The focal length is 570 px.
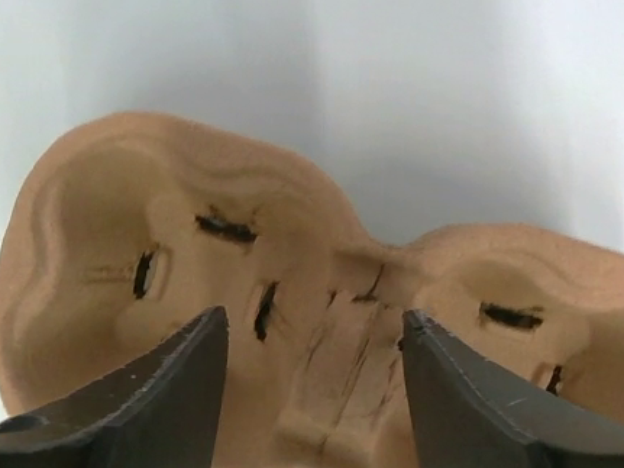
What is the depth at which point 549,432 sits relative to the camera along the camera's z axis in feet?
0.23

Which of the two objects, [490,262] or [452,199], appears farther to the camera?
[452,199]

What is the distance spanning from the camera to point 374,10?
0.727ft

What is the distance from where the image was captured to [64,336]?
17.3 centimetres

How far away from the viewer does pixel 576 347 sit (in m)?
0.19

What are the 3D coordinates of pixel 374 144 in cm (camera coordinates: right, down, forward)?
(2.5, -3.5, 22.6)

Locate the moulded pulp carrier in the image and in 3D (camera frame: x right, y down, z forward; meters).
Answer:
(340, 281), at (0.009, 0.015, 0.172)

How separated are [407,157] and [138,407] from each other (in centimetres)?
16.7

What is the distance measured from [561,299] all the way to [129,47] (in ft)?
0.58

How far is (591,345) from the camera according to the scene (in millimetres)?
177

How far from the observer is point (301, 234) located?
0.559 ft

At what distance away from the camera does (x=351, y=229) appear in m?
0.16

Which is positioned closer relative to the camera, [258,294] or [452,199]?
[258,294]

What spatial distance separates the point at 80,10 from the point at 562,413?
8.53 inches

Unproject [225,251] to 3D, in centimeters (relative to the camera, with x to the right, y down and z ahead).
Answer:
(-2.9, 0.6, 19.1)

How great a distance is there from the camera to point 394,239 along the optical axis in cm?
22.9

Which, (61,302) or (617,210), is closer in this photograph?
(61,302)

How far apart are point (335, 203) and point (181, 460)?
7.8 cm
